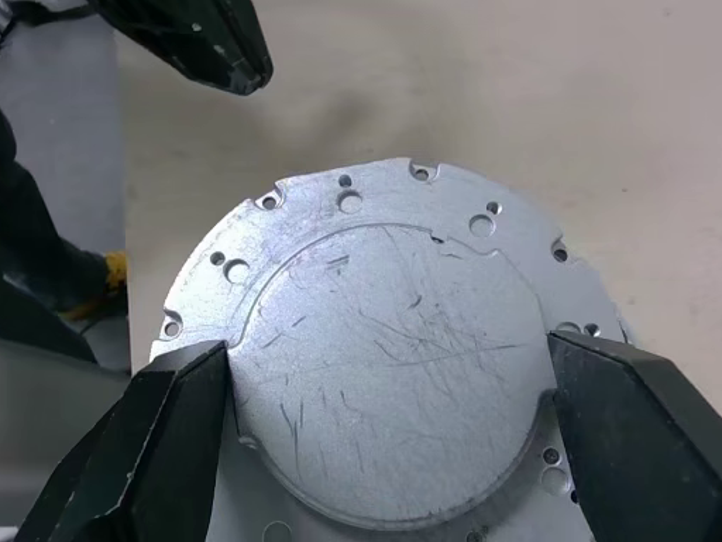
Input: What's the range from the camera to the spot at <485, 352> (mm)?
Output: 97 millimetres
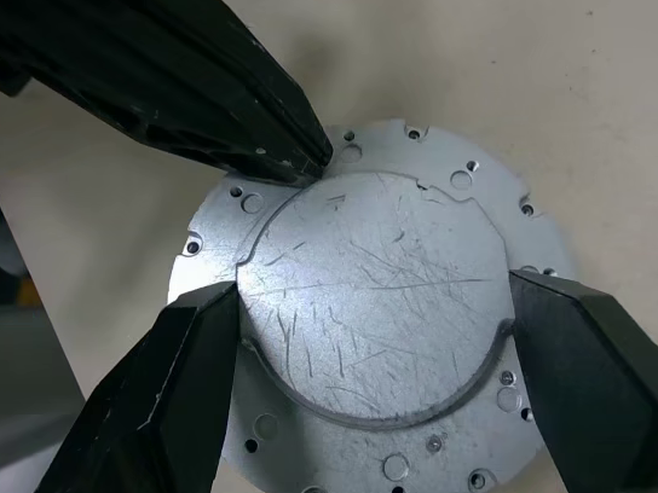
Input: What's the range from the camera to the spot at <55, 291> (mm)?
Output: 145 millimetres
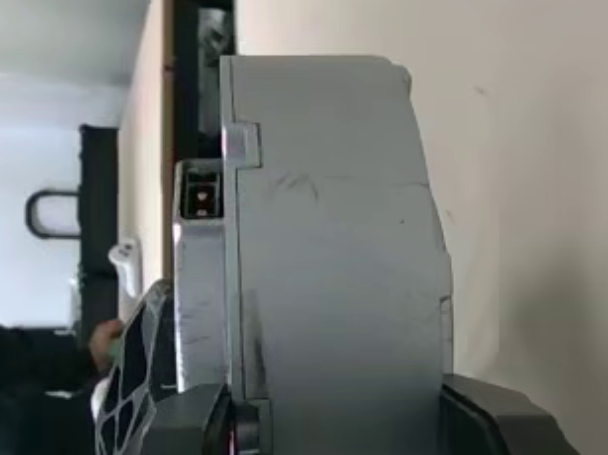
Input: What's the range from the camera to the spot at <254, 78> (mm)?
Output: 118 millimetres
